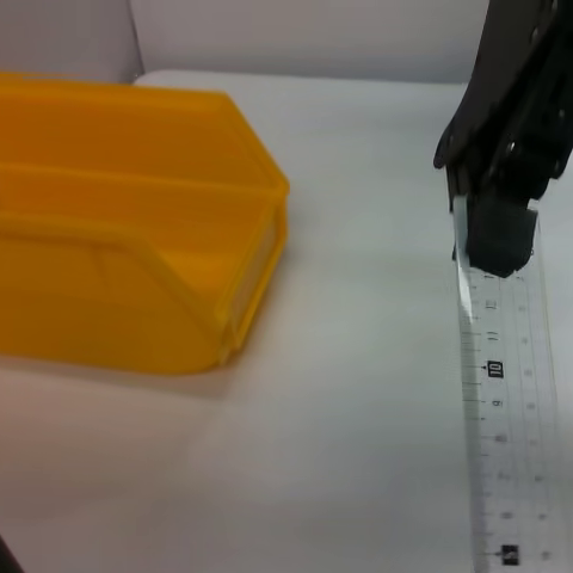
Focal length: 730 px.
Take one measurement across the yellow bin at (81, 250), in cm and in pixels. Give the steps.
Actual span ≈ 16.8 cm
Edge pixels: (118, 368), (140, 88)
Span in the image = sqrt((140 - 118)^2 + (368 - 88)^2) = 281 px
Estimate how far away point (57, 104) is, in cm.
45.2
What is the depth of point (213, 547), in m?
0.34
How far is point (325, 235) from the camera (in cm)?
52.4
